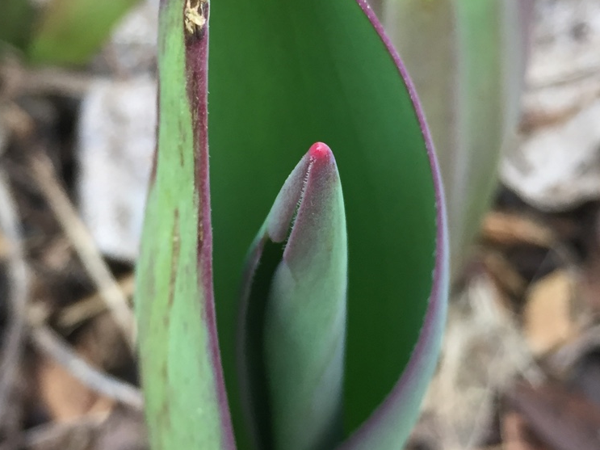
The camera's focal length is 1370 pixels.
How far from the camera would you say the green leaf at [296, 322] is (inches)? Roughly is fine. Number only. 5
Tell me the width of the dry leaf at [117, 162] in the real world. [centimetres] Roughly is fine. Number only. 1
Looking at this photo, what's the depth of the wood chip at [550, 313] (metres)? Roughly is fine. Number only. 0.20
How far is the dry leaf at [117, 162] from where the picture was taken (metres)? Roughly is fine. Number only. 0.20
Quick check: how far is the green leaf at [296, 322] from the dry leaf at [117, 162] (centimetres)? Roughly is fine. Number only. 8
